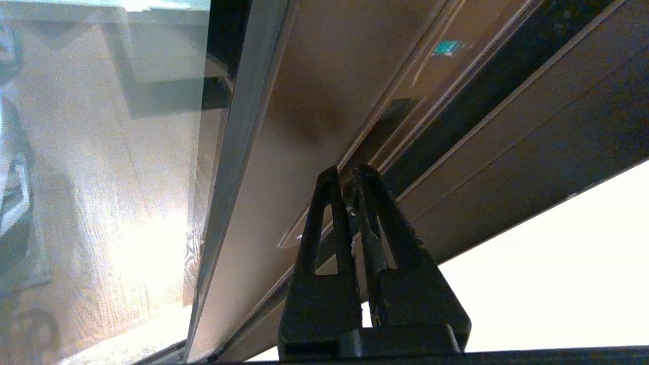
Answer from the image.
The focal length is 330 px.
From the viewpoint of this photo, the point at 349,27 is 9.5 centimeters away.
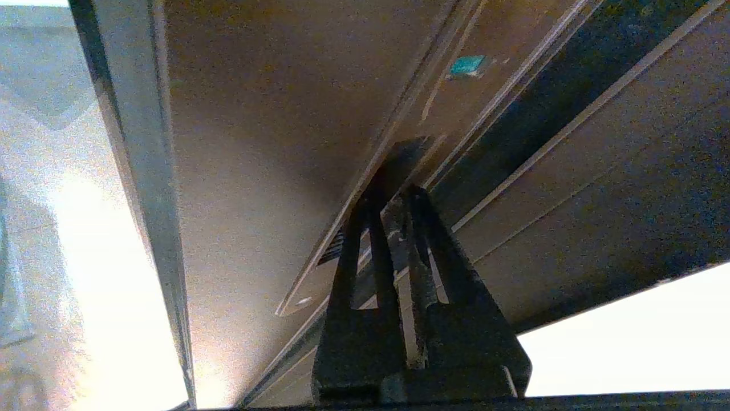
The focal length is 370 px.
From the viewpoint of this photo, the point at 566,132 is 10.3 centimeters away.
